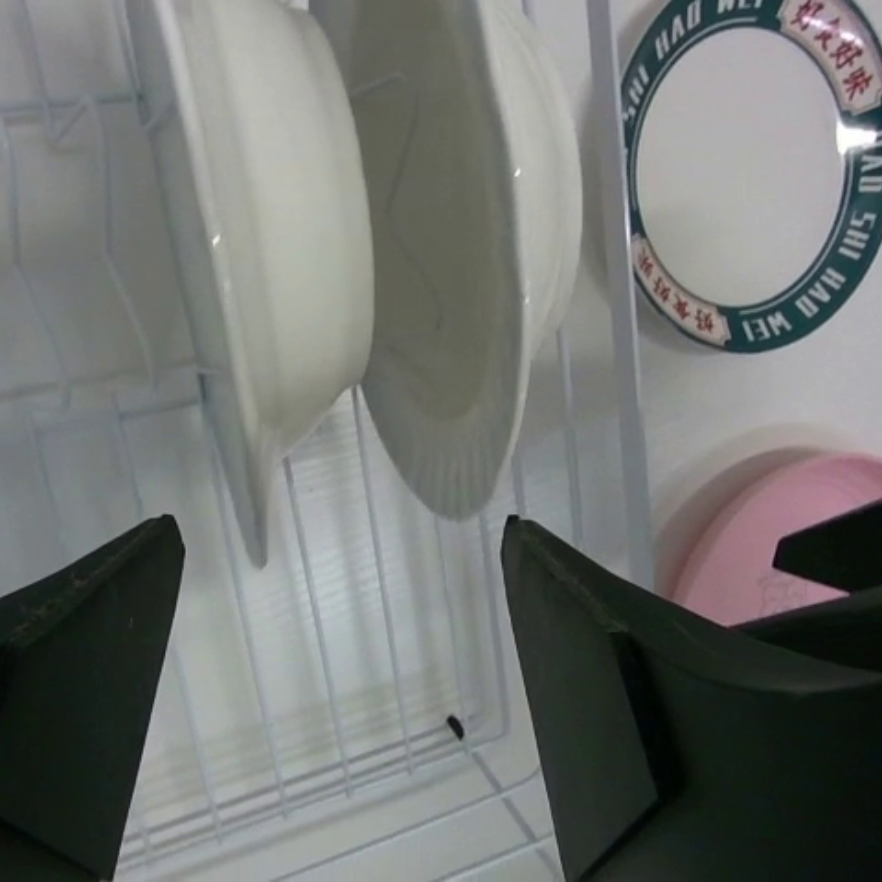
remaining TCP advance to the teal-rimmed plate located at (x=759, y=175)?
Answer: 24.9 cm from the fingertips.
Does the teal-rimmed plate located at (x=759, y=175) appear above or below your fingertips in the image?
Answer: In the image, the teal-rimmed plate located at (x=759, y=175) is above the fingertips.
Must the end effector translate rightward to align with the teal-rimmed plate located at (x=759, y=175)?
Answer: Yes.
